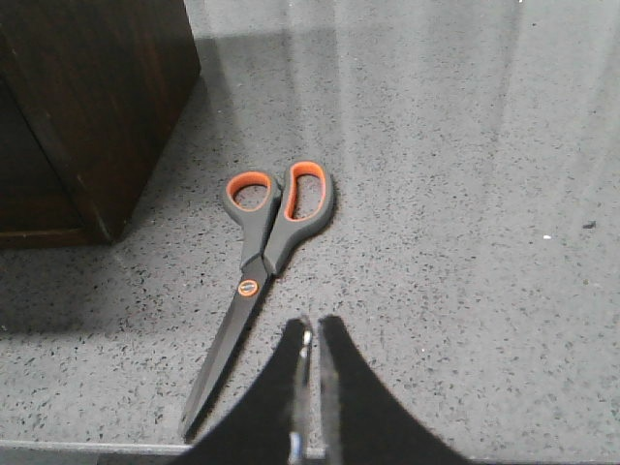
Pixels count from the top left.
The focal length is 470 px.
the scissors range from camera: 289 mm.
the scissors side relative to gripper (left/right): Left.
